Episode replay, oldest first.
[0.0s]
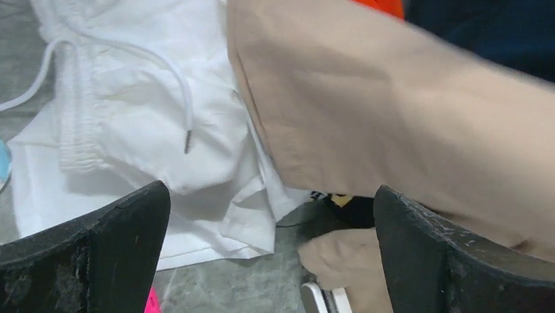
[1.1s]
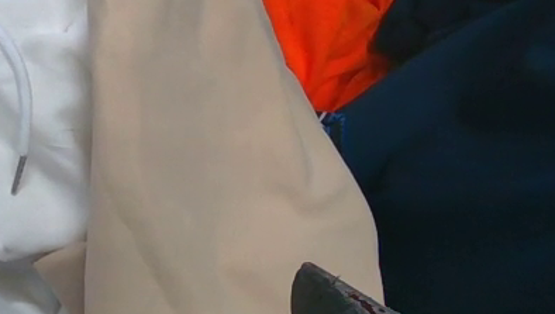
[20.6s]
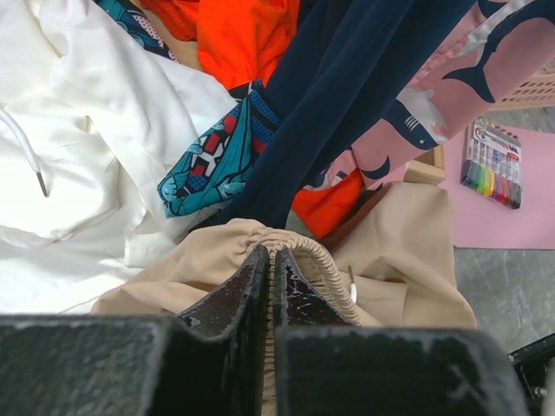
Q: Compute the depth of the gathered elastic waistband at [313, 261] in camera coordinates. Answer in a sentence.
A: Along the camera's viewing axis, the gathered elastic waistband at [313, 261] is 6.3 in out.
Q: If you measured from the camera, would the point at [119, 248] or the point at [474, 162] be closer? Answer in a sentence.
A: From the camera's viewpoint, the closer of the point at [119, 248] and the point at [474, 162] is the point at [119, 248].
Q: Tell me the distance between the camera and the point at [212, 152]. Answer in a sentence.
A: In this image, the depth of the point at [212, 152] is roughly 13.6 in.
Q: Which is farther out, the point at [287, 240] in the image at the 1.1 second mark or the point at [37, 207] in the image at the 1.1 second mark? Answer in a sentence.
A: Checking the point at [287, 240] in the image at the 1.1 second mark against the point at [37, 207] in the image at the 1.1 second mark, the farther from the camera turns out to be the point at [287, 240] in the image at the 1.1 second mark.
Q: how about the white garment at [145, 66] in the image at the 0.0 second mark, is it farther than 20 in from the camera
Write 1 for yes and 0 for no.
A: 0
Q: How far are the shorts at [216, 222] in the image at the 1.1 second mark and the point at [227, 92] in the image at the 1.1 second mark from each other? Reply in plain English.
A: Straight-line distance, the shorts at [216, 222] in the image at the 1.1 second mark to the point at [227, 92] in the image at the 1.1 second mark: 2.7 in.
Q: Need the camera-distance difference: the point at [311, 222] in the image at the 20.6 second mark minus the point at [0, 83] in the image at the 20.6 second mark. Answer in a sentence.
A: From the camera, the point at [311, 222] in the image at the 20.6 second mark is more distant than the point at [0, 83] in the image at the 20.6 second mark by 5.7 in.
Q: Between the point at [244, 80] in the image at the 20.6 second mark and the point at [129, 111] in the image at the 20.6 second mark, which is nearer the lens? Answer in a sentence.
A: Looking at the point at [129, 111] in the image at the 20.6 second mark and the point at [244, 80] in the image at the 20.6 second mark, what sits nearer the lens is the point at [129, 111] in the image at the 20.6 second mark.
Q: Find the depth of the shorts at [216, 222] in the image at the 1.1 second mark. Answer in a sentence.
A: The shorts at [216, 222] in the image at the 1.1 second mark has a depth from the camera of 12.0 in.
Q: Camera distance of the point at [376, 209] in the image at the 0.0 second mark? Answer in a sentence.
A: From the lens, the point at [376, 209] in the image at the 0.0 second mark is about 5.6 in away.
